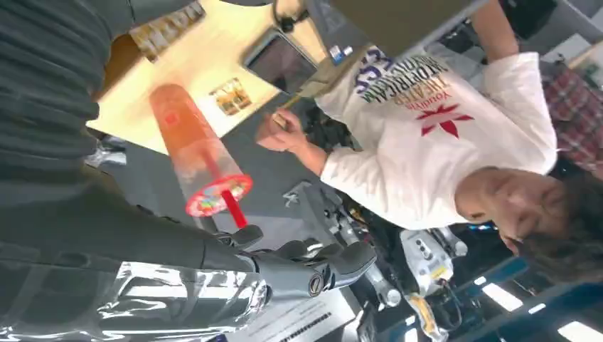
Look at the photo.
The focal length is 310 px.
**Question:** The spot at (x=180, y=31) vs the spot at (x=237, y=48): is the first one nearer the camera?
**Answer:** Yes

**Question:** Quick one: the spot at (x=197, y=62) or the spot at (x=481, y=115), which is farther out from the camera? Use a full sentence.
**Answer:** Between the spot at (x=197, y=62) and the spot at (x=481, y=115), the one that lies farther from the camera is the spot at (x=481, y=115).

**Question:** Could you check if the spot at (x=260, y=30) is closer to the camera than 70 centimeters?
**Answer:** Yes

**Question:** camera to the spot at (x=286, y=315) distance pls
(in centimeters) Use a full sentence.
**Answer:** The photo places the spot at (x=286, y=315) at a depth of 504.2 centimeters.

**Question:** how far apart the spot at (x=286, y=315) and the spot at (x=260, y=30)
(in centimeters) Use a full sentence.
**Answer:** Going straight from the spot at (x=286, y=315) to the spot at (x=260, y=30) covers 525.2 centimeters.

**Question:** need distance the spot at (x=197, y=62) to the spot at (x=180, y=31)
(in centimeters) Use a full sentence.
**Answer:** Going straight from the spot at (x=197, y=62) to the spot at (x=180, y=31) covers 24.1 centimeters.

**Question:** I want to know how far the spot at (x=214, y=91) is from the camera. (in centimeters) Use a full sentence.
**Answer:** Seen from the camera, the spot at (x=214, y=91) lies at a depth of 51.3 centimeters.

